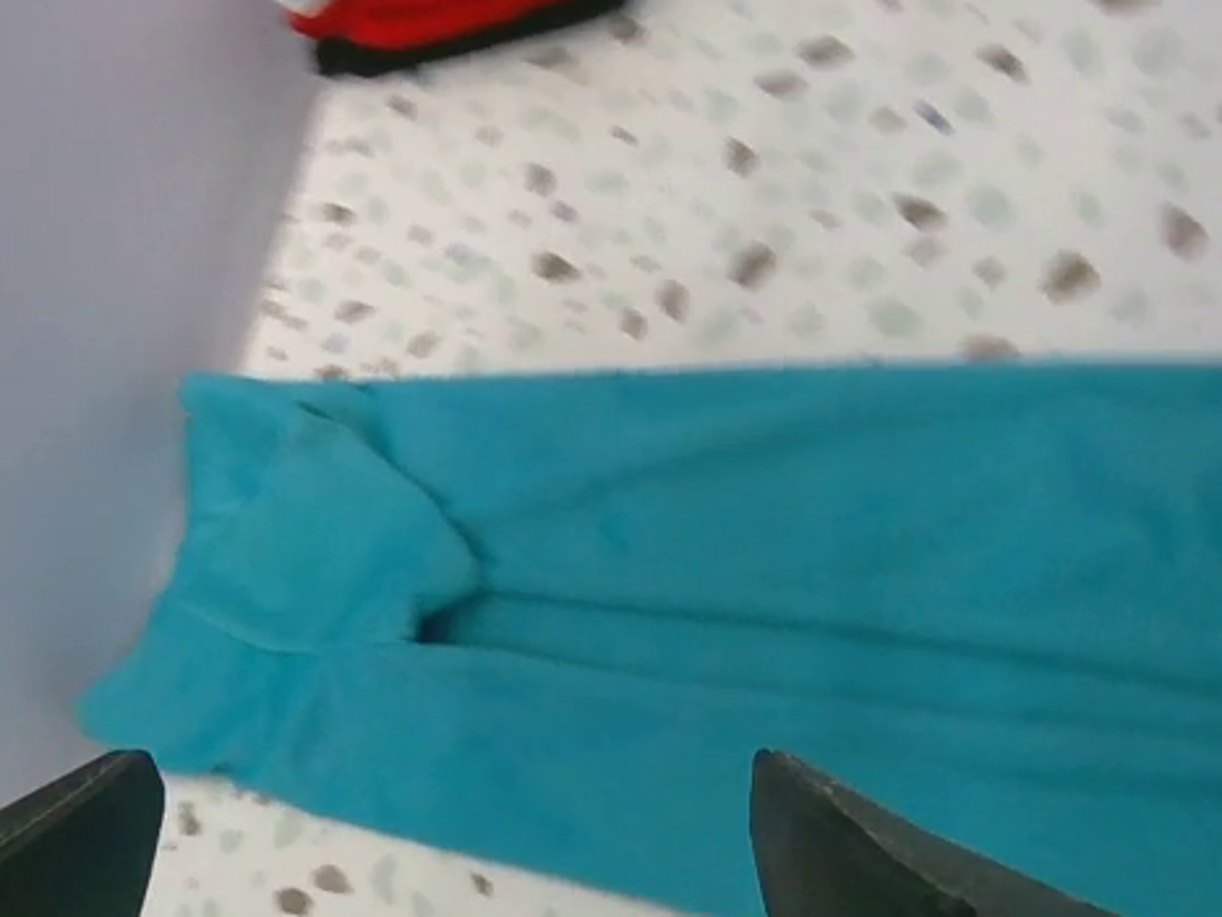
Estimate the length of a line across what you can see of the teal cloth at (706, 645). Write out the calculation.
Actual size ≈ 22.5 cm
Endpoints: (704, 916), (709, 373)
Size in pixels = √((709 - 704)² + (916 - 373)²) = 543 px
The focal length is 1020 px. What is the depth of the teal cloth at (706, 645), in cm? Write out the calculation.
Depth = focal length × actual size / size in pixels = 1020 × 22.5 / 543 = 42.3 cm
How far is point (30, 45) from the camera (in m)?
0.510
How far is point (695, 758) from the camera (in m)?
0.391
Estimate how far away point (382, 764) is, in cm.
45.2
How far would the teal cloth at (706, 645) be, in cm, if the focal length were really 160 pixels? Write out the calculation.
Depth = focal length × actual size / size in pixels = 160 × 22.5 / 543 = 6.6 cm
